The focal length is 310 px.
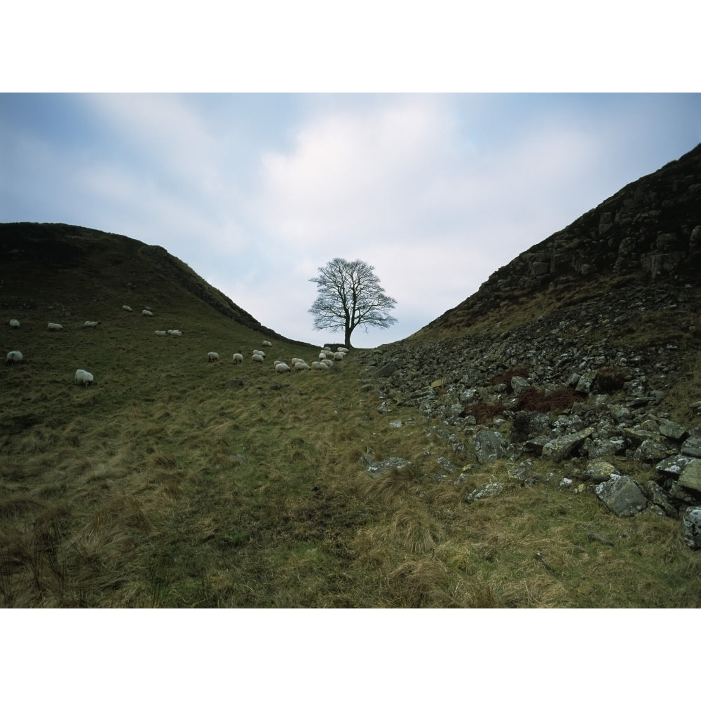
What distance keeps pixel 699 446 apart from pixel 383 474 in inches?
224

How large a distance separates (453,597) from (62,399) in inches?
638

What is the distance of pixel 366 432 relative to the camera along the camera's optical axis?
1082cm

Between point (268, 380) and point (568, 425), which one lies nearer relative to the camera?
point (568, 425)

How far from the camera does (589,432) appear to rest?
684 cm

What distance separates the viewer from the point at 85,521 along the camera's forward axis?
5566 mm

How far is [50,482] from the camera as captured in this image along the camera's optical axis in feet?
23.4

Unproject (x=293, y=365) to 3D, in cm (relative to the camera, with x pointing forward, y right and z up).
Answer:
(2352, -430, -113)

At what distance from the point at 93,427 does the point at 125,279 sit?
3743 cm

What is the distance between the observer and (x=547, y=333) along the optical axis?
13.9 metres

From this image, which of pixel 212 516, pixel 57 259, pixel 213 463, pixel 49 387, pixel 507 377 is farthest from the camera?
pixel 57 259

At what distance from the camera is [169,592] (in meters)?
3.89

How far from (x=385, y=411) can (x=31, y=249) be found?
52.4 metres

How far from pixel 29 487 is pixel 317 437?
6.95m

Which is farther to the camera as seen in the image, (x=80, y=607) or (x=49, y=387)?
(x=49, y=387)

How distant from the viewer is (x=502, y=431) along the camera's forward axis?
8633mm

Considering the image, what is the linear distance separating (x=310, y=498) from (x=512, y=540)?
3881 millimetres

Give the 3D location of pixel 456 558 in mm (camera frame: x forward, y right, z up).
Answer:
(4453, 1513, -2960)

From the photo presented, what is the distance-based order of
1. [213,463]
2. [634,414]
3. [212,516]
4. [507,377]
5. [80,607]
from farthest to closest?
[507,377]
[213,463]
[634,414]
[212,516]
[80,607]

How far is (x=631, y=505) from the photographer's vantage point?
4953 mm

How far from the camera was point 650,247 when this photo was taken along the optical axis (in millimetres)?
16391

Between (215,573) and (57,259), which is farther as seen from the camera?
(57,259)

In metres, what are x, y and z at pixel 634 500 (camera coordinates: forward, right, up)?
(4.97, 4.51, -2.39)
